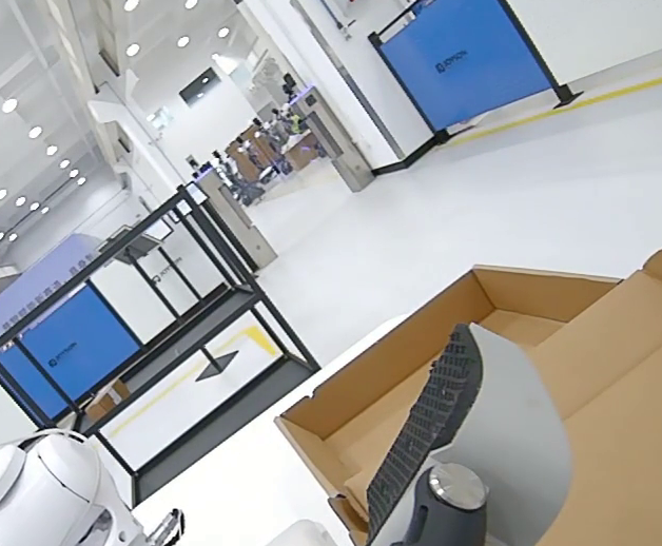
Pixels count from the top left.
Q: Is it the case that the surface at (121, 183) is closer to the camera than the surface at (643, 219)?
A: Nope
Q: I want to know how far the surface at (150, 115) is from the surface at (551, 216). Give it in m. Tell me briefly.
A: approx 4.60 m
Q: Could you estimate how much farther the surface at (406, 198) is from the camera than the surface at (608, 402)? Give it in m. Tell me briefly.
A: The surface at (406, 198) is 3.95 m farther back.
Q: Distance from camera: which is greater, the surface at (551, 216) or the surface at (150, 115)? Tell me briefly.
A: The surface at (150, 115) is the more distant one.
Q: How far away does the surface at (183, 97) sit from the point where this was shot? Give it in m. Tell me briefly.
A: Its depth is about 5.90 m.
